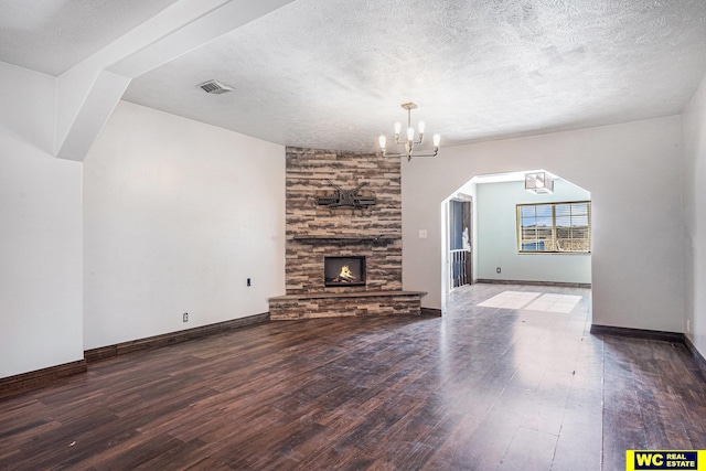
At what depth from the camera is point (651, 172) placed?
4598mm

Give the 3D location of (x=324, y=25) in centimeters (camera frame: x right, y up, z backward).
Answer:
(-20, 148, -258)

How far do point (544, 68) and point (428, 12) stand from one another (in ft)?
4.75

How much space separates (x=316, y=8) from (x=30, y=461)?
3.18 meters

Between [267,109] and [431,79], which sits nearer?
[431,79]

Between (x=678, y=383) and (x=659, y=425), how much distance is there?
108 cm

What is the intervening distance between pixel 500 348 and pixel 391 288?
2494 mm

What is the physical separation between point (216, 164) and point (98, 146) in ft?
4.72

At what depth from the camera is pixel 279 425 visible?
95.8 inches

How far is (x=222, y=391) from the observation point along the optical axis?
3006 millimetres

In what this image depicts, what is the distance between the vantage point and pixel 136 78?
11.4 feet

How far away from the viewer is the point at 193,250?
4.76 meters

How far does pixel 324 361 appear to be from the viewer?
3732mm

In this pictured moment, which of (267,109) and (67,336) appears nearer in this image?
(67,336)

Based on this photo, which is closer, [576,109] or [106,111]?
[106,111]

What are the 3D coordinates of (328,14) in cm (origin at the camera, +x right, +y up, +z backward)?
(-17, 147, -245)

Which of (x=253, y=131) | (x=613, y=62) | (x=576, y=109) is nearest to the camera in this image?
(x=613, y=62)

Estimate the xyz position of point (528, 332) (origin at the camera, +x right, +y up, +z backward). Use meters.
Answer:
(2.33, -1.28, -4.85)

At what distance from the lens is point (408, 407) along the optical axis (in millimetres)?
2682

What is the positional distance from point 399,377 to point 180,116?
4.01m

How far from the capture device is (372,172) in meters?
6.43

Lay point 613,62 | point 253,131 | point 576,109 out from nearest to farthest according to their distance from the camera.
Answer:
point 613,62 → point 576,109 → point 253,131

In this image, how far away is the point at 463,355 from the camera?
3902 millimetres
